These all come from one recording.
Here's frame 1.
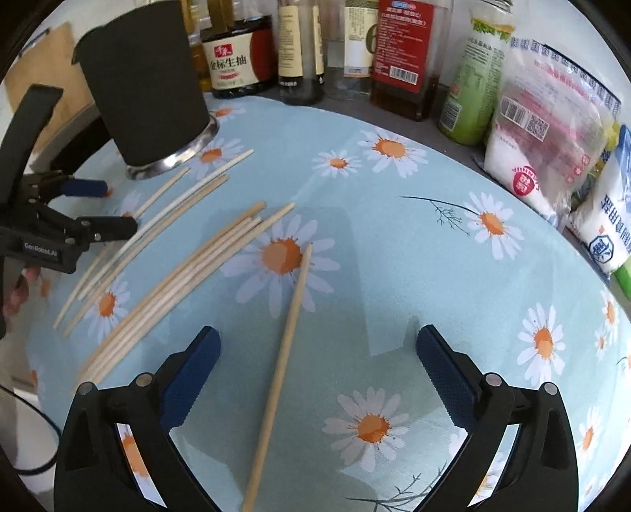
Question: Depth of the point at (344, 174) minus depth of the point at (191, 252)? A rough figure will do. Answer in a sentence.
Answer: From the viewpoint, the point at (344, 174) is farther than the point at (191, 252) by approximately 3 centimetres.

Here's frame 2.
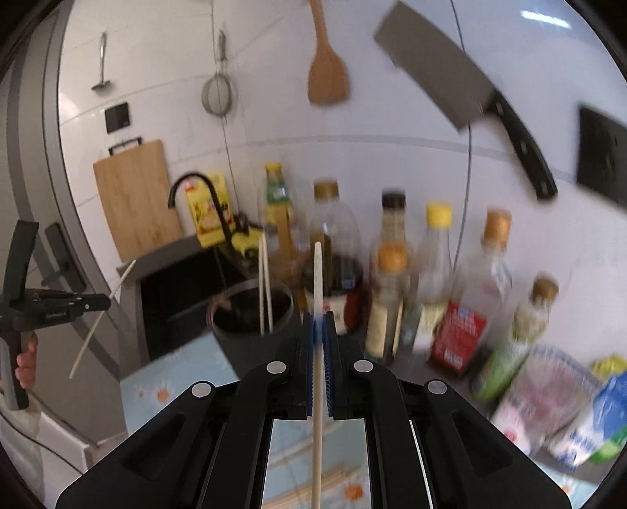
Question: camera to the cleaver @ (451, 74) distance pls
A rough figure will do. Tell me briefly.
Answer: The depth at the cleaver @ (451, 74) is 18 centimetres.

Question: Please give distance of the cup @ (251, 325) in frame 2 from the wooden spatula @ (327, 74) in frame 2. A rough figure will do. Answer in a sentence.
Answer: Measured point to point, the cup @ (251, 325) in frame 2 and the wooden spatula @ (327, 74) in frame 2 are 41 centimetres apart.

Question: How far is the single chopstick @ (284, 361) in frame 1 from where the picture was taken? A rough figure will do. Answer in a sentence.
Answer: Looking through the camera, the single chopstick @ (284, 361) in frame 1 is about 11 centimetres away.

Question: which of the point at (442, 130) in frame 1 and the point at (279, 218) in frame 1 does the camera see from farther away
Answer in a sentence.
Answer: Of the point at (442, 130) in frame 1 and the point at (279, 218) in frame 1, the one with the larger depth is the point at (442, 130) in frame 1.

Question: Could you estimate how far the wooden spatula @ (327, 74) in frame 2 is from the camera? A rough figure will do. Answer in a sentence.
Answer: The photo places the wooden spatula @ (327, 74) in frame 2 at a depth of 31 centimetres.

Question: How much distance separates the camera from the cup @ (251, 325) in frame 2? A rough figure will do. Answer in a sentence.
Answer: From the lens, the cup @ (251, 325) in frame 2 is about 32 centimetres away.

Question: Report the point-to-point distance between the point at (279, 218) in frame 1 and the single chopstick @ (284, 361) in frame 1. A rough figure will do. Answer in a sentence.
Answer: A string stretched from the point at (279, 218) in frame 1 to the single chopstick @ (284, 361) in frame 1 would measure 9 centimetres.

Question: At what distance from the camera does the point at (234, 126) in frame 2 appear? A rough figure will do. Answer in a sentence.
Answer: From the lens, the point at (234, 126) in frame 2 is about 66 centimetres away.

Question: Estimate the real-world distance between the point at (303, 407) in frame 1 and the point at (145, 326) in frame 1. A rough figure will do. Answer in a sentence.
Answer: The point at (145, 326) in frame 1 lies at a distance from the point at (303, 407) in frame 1 of about 10 centimetres.

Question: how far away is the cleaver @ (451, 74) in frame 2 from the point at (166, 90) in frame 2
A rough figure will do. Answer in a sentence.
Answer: The 3D distance between the point at (166, 90) in frame 2 and the cleaver @ (451, 74) in frame 2 comes to 83 centimetres.

